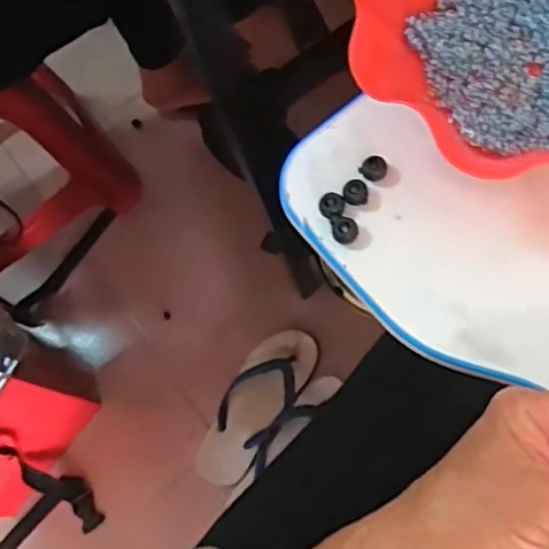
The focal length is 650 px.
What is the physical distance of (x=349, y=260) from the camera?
38.0 centimetres

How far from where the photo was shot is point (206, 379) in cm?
105.8

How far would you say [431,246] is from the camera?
0.37 metres

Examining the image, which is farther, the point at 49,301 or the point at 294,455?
the point at 49,301

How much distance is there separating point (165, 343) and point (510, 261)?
0.79 meters

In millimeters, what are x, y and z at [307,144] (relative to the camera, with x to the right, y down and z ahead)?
(22, -84, 404)

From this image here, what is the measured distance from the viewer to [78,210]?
107.9 cm

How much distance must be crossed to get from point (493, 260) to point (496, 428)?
10.8 cm

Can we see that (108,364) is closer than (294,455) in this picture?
No

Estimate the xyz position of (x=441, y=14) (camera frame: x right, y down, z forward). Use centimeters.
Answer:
(11.0, -17.1, 40.0)

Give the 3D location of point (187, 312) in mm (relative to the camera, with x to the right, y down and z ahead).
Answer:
(-132, 55, 1081)

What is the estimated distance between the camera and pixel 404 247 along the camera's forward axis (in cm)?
37.6

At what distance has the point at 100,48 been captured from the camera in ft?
5.03

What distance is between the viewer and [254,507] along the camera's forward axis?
0.49 meters

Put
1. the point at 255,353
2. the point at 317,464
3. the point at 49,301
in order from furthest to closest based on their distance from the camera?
the point at 49,301 > the point at 255,353 > the point at 317,464

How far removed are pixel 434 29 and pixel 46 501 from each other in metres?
0.89

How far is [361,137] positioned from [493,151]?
3.29 inches

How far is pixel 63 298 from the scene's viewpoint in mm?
1135

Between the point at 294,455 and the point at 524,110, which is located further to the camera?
the point at 294,455

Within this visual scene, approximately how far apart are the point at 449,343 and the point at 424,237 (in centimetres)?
6.3

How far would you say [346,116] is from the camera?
0.41 meters

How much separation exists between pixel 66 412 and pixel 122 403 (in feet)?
0.29

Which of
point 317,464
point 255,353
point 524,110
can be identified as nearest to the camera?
point 524,110
